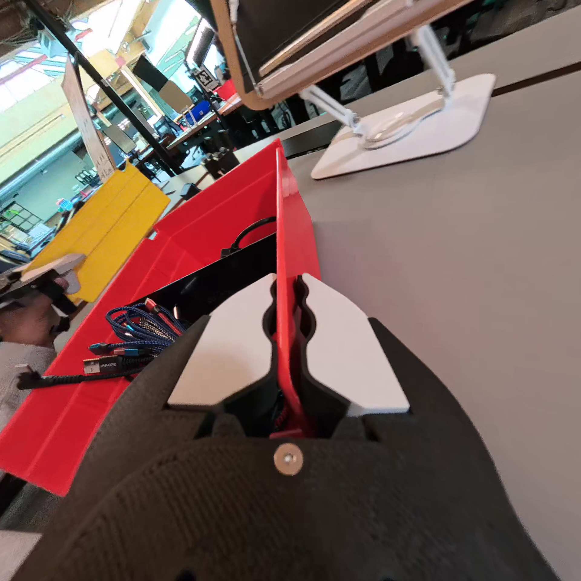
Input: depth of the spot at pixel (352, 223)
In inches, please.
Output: roughly 11.3 in
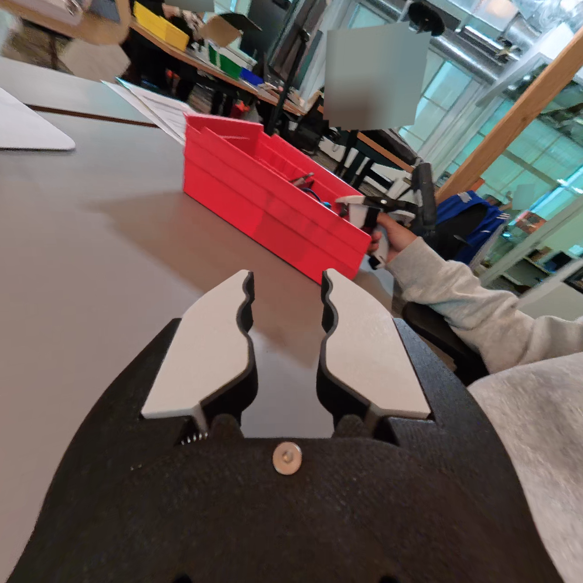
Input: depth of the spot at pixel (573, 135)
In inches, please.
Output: roughly 157.6 in
